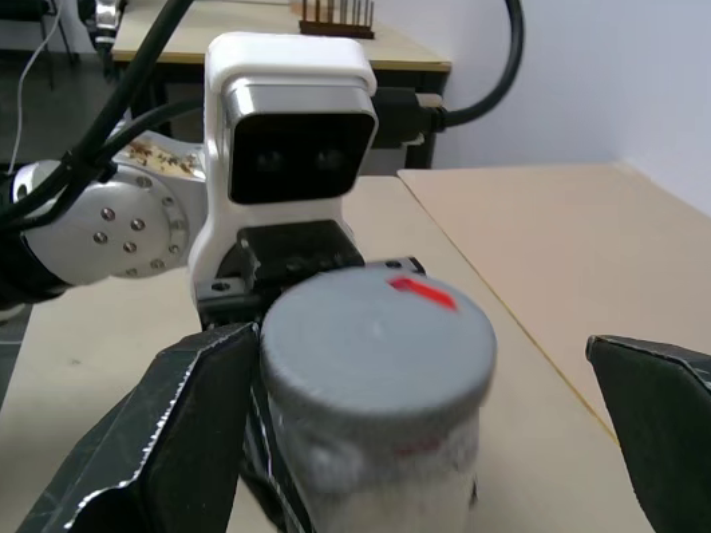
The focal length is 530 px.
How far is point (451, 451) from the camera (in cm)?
10.1
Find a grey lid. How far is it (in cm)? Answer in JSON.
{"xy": [368, 356], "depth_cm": 10.2}
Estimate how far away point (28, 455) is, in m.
0.303
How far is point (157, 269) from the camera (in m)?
0.251
